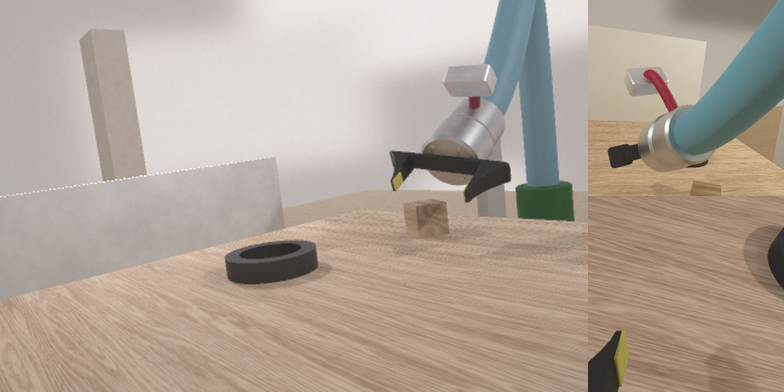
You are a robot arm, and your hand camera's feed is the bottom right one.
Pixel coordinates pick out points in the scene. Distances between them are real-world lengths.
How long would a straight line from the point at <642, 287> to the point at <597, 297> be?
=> 4.1cm.
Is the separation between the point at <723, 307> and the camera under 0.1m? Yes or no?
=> No.
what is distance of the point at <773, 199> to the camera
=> 33.4cm.
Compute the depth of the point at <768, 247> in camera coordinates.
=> 27.8cm.
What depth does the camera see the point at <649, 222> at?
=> 26.3cm.
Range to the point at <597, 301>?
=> 19.9cm.
